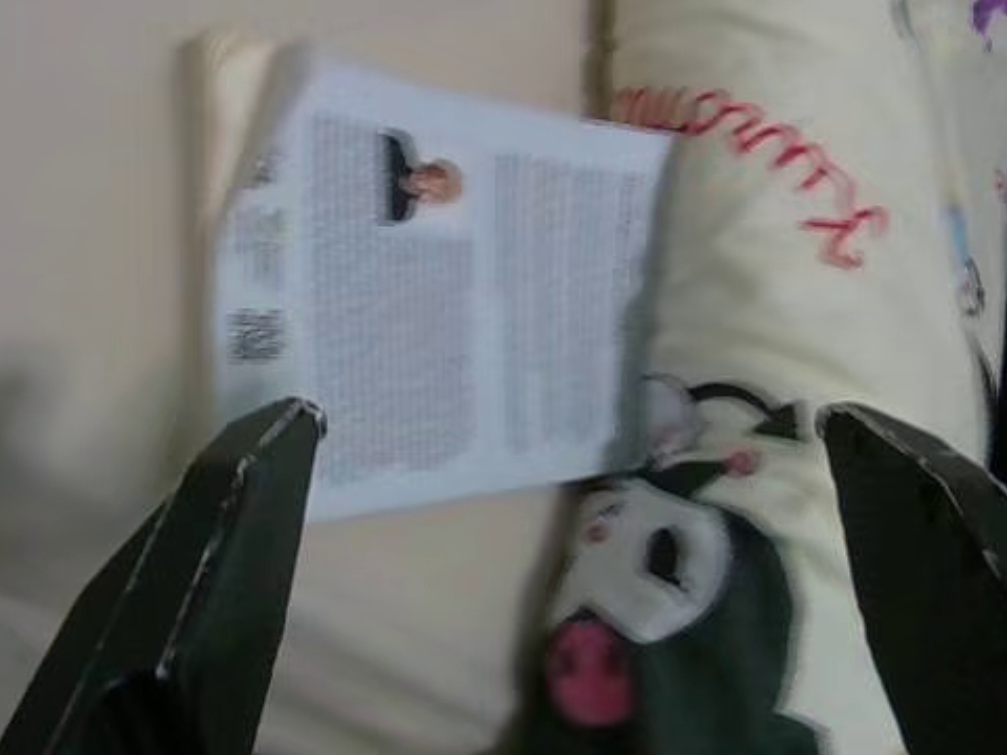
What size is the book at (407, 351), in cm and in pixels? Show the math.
Real size ≈ 14.0 cm
Opposite edges: (394, 507), (431, 89)
Apparent size = √((431 − 394)² + (507 − 89)²) = 420 px
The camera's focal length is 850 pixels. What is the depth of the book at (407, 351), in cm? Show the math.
Distance from the camera = focal length × real size ÷ apparent size = 850 × 14.0 ÷ 420 = 28.3 cm
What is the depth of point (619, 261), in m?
0.336
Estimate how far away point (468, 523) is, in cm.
30.0
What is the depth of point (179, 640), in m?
0.069
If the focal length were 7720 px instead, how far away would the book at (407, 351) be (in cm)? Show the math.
Distance from the camera = focal length × real size ÷ apparent size = 7720 × 14.0 ÷ 420 = 257.3 cm
